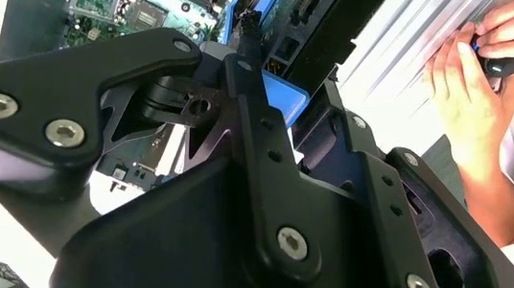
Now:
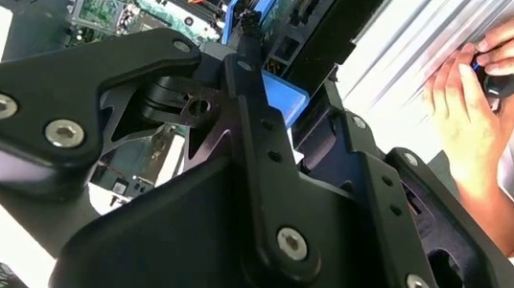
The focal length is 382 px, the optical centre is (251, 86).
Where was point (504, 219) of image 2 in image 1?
[507, 204]
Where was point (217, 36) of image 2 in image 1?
[214, 22]
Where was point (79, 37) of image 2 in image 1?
[77, 27]
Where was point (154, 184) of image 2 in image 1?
[155, 171]
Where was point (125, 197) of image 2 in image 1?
[124, 183]
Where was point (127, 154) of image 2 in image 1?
[126, 142]
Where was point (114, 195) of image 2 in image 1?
[114, 181]
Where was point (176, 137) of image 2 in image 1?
[177, 125]
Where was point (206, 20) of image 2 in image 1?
[202, 5]
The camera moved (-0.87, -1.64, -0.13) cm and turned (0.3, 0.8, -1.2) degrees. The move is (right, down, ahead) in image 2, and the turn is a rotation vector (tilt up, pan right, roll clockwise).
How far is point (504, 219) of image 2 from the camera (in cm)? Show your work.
Same point in image 1: (507, 204)
Lens distortion: small
Without the rotation = (507, 204) rotated by (-0.3, -0.8, 1.2) degrees = (497, 210)
Disparity in y = 210 - 219 = -9 px, too small to triangulate
Depth by eye ≈ 56.4 cm
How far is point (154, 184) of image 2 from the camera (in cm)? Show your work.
Same point in image 1: (155, 171)
Lens distortion: small
Without the rotation = (155, 171) rotated by (-0.3, -0.8, 1.2) degrees = (147, 171)
Disparity in y = 171 - 184 = -13 px
Pixels from centre = 171 - 86 = 85 px
Depth = (focal length · move down - pixels from centre · move ahead) / disparity = (382 · (-1.64) - 85 · (-0.13)) / (-13) = (-626.48 - (-11.05)) / (-13) = -615.43 / (-13) = 47.3 cm
